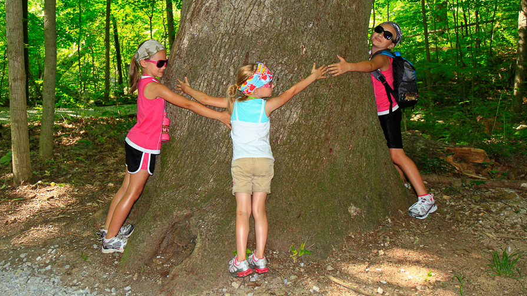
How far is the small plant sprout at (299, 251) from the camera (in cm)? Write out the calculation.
Endpoints: (290, 251), (310, 251)
Actual size ≈ 16.6 cm
Apparent size = 310 − 290 = 20 px
Focal length ≈ 370 px
Distance = focal length × actual size ÷ apparent size = 370 × 16.6 ÷ 20 = 307.1 cm
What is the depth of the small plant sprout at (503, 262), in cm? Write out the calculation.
Endpoints: (492, 255), (522, 255)
Actual size ≈ 23.2 cm
Apparent size = 522 − 492 = 30 px
Distance = focal length × actual size ÷ apparent size = 370 × 23.2 ÷ 30 = 286.1 cm
